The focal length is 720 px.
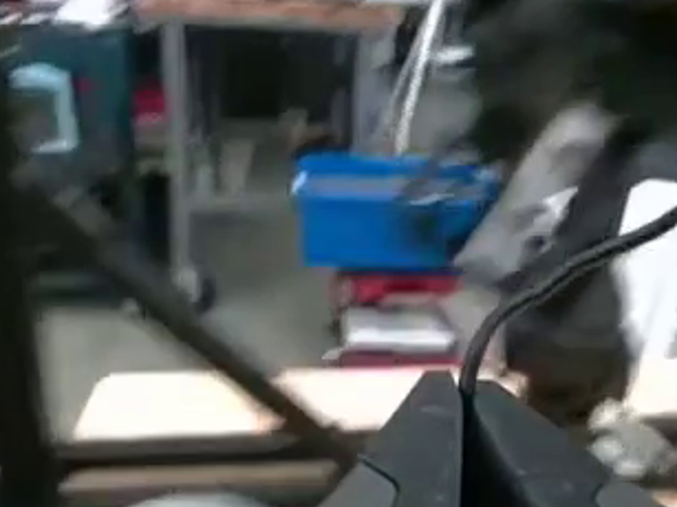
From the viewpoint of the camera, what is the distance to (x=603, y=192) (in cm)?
18.2

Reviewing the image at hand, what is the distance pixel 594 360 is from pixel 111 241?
0.306 meters

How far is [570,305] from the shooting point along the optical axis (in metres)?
0.436

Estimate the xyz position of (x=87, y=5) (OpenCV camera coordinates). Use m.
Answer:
(-0.712, -0.707, 2.124)

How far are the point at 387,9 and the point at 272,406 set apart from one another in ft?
6.070

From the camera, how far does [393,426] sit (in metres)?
0.084

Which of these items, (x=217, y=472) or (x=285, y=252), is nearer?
(x=217, y=472)

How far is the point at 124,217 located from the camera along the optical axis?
237.1 cm

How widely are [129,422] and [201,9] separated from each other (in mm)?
1747

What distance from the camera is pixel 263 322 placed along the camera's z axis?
7.632ft

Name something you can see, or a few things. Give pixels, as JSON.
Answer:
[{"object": "thin wire", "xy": [581, 261]}]

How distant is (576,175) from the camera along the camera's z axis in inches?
6.97

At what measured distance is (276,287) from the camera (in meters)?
2.574

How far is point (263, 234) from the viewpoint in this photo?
9.992 ft

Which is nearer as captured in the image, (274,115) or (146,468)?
(146,468)

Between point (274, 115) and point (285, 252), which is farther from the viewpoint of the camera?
point (274, 115)

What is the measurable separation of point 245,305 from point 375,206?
75.8 cm

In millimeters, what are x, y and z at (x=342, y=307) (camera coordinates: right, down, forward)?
(18, 164, 2154)
